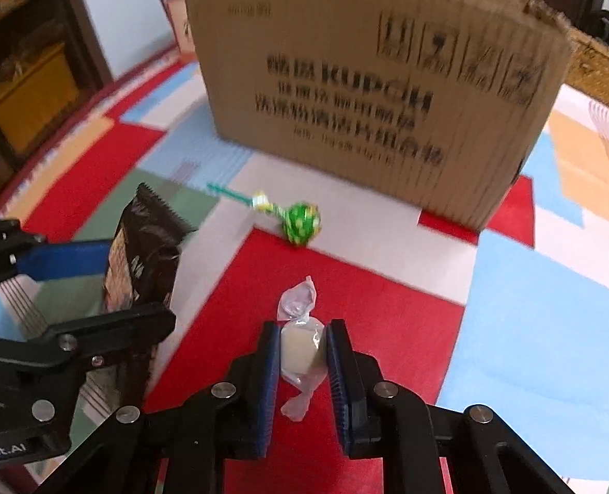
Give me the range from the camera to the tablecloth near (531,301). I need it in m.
Approx. 0.176 metres.

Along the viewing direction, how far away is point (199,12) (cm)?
Approx. 15.9 centimetres.

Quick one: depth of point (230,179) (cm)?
Approx. 24.6 centimetres.

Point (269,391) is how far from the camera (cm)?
Approx. 7.8 centimetres.

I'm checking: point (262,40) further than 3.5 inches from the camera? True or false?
True.

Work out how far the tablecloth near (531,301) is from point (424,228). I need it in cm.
Approx. 9.4 centimetres.

